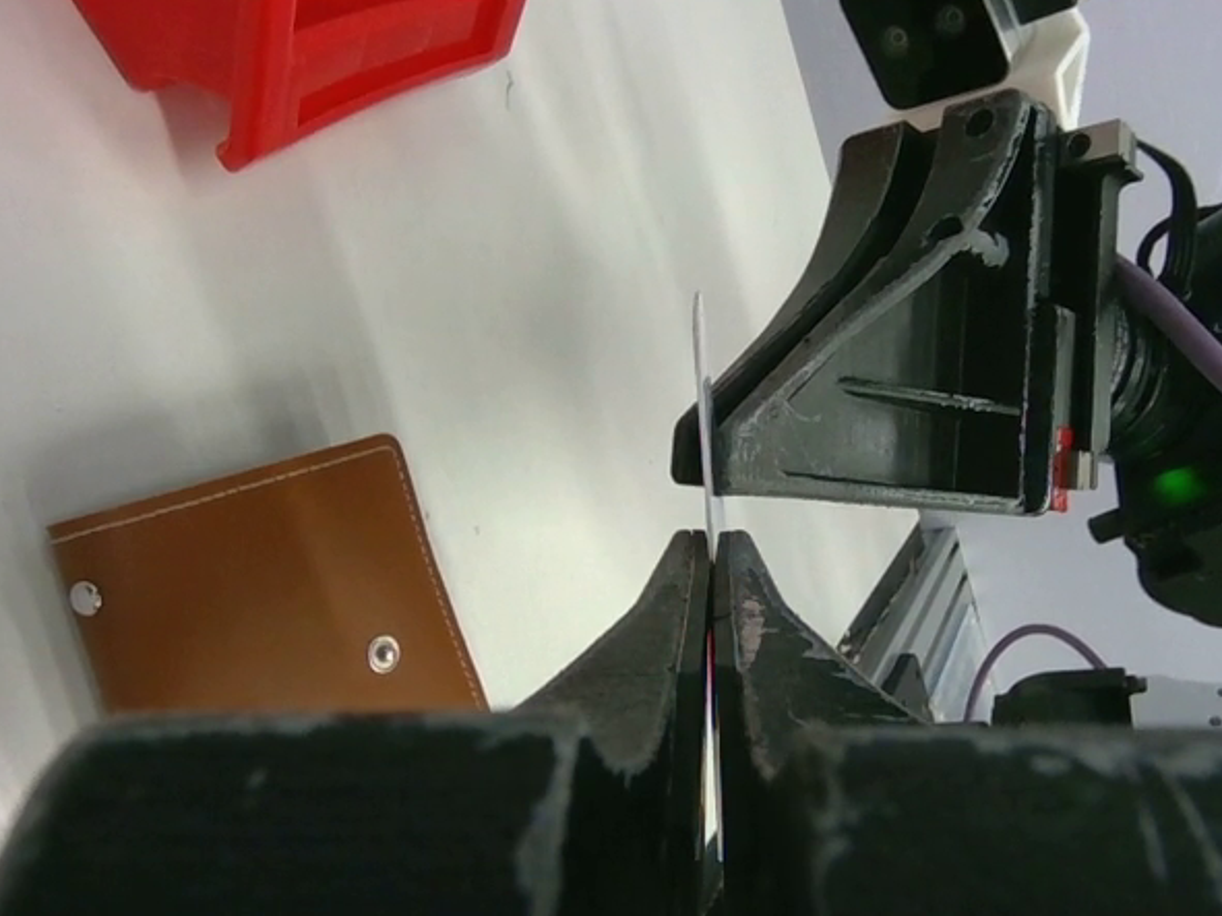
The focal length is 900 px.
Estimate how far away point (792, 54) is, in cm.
65.7
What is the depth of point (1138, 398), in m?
0.260
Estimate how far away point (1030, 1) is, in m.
0.235
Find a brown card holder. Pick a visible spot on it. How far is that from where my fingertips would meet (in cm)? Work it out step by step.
Where the fingertips would meet: at (713, 547), depth ≈ 14.9 cm
Brown card holder: at (269, 598), depth ≈ 19.6 cm
Forward = object depth - fingertip depth = 19.6 - 14.9 = 4.7 cm
Right of the fingertips ≈ -9.9 cm
Down from the fingertips ≈ 1.8 cm
Distance = √(forward² + right² + down²) = √(4.7² + (-9.9)² + 1.8²) = 11.1 cm
